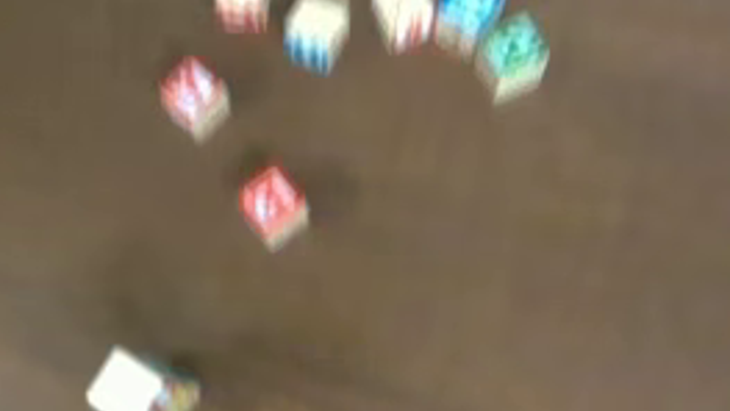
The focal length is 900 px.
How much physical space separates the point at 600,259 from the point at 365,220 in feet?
0.437

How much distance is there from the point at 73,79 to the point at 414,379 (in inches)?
11.73

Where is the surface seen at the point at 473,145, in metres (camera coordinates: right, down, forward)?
(0.063, -0.037, 0.570)

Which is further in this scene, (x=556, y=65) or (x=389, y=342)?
(x=556, y=65)

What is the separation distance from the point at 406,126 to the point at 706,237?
6.94 inches

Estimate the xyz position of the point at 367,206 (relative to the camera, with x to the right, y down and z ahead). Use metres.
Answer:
(0.000, 0.000, 0.562)

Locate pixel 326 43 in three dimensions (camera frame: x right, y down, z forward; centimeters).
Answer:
(-2.5, -10.1, 56.1)

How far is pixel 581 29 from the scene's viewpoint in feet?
1.929

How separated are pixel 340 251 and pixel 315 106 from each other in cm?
9.6

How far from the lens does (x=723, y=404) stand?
1.717ft

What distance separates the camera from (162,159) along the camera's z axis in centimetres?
57.6

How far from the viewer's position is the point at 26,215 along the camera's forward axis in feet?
1.868

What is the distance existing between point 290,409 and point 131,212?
15.8 centimetres

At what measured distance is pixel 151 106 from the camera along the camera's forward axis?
0.588 meters

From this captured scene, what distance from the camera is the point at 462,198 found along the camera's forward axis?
0.560 metres

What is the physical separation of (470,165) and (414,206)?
42 mm

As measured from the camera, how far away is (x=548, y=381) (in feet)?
1.736

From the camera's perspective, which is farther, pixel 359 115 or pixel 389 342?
pixel 359 115

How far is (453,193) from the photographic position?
0.562 meters

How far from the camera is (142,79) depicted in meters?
0.593
